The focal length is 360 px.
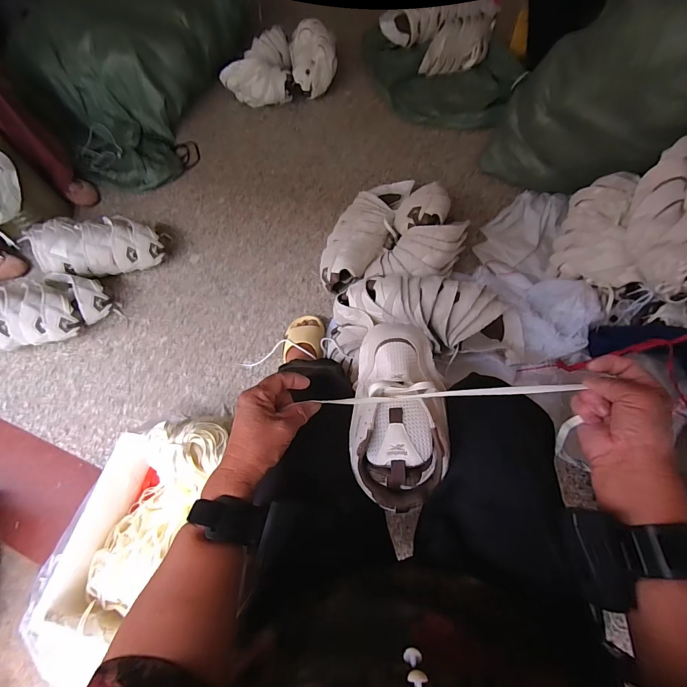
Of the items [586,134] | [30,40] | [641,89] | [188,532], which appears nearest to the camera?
[188,532]

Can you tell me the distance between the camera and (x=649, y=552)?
0.272 metres

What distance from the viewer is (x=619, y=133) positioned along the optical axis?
2.560ft

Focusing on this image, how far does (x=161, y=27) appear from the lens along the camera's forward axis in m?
1.228

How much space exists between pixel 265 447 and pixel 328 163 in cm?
118.1

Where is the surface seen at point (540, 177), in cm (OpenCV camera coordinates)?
(57.0, -47.8, 103.7)

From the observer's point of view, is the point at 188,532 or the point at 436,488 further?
the point at 436,488

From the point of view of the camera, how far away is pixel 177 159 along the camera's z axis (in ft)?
4.201

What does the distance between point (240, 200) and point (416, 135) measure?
68.3cm

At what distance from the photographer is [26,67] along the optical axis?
1.214 metres

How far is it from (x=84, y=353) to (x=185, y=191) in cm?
62.4

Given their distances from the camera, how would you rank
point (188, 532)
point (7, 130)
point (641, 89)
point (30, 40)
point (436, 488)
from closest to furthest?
point (188, 532)
point (436, 488)
point (641, 89)
point (7, 130)
point (30, 40)

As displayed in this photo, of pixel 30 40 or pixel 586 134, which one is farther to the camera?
pixel 30 40

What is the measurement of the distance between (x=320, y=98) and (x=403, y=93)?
12.87 inches

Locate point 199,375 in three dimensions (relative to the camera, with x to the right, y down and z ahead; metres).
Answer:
(-0.384, 0.085, 0.952)

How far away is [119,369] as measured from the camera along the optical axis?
0.972 m

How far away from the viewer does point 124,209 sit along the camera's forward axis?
1221 mm

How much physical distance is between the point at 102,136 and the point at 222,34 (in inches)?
24.48

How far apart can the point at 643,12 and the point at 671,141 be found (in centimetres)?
23.6

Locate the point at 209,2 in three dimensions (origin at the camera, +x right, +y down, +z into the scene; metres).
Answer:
(-0.492, -1.255, 1.331)

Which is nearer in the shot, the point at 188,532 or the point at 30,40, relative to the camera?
the point at 188,532

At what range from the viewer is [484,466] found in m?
0.392

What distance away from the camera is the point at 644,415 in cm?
30.7
